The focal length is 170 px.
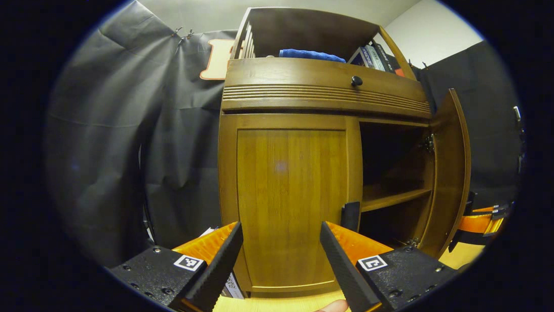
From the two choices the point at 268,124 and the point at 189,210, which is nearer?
the point at 268,124

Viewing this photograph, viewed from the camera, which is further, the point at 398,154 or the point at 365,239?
the point at 398,154

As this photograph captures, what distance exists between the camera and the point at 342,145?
0.924 feet

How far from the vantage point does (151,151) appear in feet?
1.610

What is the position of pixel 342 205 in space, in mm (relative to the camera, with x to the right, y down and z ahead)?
(124, 108, 277)

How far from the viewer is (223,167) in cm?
26.7

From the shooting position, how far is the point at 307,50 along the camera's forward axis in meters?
0.610

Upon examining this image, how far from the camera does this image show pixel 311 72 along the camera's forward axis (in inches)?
11.39

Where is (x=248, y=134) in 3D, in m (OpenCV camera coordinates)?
(-0.049, -0.043, 0.274)

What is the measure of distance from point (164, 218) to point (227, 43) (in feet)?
3.259

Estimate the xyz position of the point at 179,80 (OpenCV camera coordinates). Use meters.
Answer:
(-0.470, -0.399, 0.587)

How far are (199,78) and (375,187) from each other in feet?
2.945

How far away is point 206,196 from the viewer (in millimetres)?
612

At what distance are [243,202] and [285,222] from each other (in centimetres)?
8.7

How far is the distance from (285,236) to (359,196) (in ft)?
0.542

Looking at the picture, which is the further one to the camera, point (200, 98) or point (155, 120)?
point (200, 98)

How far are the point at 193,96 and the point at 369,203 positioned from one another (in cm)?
78.3

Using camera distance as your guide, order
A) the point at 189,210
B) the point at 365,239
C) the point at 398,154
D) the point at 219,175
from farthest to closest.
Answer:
the point at 189,210 > the point at 398,154 > the point at 219,175 > the point at 365,239

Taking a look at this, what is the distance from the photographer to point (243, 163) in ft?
0.893

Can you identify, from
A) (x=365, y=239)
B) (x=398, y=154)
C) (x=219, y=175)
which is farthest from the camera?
(x=398, y=154)

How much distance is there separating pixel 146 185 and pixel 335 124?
66.0 cm

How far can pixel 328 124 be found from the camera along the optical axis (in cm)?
28.0

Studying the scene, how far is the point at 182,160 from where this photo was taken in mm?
574
